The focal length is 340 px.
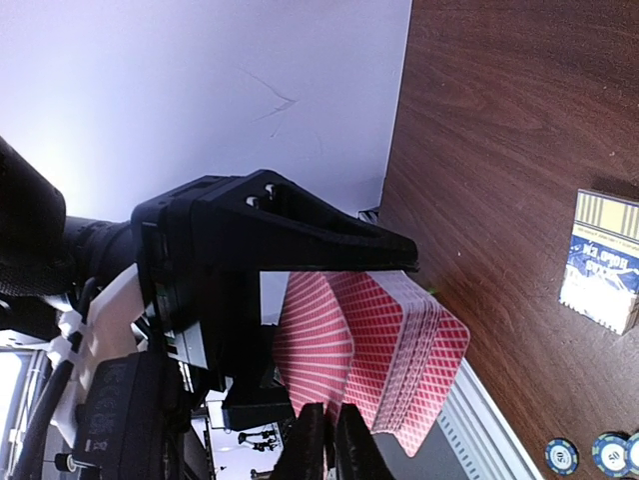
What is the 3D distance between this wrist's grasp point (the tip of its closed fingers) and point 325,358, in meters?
0.021

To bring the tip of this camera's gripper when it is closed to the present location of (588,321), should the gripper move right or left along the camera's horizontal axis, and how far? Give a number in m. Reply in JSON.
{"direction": "right", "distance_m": 0.211}

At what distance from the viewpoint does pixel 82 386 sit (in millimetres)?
67

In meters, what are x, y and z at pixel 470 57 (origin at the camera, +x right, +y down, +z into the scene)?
(0.157, -0.193, 0.305)

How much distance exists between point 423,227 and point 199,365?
375mm

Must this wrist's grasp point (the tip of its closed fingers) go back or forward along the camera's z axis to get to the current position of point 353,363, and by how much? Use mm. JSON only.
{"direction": "forward", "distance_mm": 26}

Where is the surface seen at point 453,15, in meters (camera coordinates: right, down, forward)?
(0.149, -0.255, 0.312)

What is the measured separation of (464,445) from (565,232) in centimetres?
30.6

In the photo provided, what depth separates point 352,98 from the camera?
0.492 meters

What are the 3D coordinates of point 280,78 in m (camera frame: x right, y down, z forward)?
(-0.064, -0.231, 0.454)

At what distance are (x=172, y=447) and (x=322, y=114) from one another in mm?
494

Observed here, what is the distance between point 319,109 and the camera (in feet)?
1.621

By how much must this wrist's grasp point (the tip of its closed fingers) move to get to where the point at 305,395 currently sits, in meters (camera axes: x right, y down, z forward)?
(-0.009, 0.004, 0.024)

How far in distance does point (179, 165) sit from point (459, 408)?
53.6 cm

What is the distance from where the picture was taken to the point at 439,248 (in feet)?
1.347

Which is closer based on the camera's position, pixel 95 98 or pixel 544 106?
pixel 544 106

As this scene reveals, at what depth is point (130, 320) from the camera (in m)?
0.108

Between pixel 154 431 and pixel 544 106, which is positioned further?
pixel 544 106

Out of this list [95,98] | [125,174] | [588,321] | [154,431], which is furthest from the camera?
[125,174]

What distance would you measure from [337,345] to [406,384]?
0.028 meters

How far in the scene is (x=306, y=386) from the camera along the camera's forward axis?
0.117 meters

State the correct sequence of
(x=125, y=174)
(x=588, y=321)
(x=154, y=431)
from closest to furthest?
(x=154, y=431), (x=588, y=321), (x=125, y=174)

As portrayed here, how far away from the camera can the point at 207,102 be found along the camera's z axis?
1.470ft

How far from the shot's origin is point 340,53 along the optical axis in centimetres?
44.5

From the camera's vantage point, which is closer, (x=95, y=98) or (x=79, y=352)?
(x=79, y=352)

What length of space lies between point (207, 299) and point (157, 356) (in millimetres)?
35

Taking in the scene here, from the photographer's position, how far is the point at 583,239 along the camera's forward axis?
0.197m
